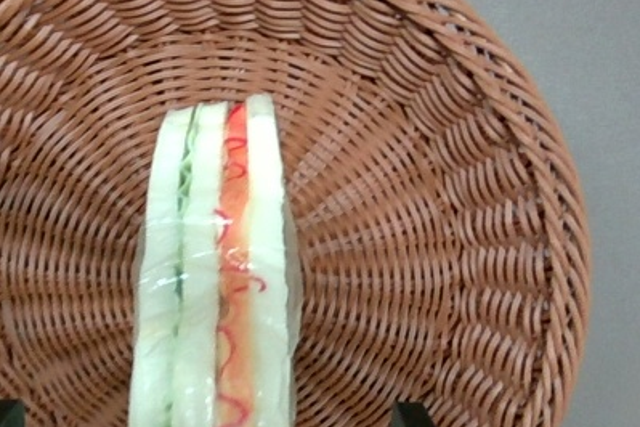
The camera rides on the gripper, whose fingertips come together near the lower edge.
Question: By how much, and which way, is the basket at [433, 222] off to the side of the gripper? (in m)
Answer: right 0.091

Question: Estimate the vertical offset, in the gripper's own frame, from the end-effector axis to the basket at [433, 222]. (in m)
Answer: up 0.028

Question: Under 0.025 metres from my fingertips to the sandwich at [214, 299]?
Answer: No

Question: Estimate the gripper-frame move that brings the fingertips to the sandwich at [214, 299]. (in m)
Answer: left 0.001, up 0.022, forward 0.029

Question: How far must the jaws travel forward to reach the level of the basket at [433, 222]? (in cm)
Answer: 12.0

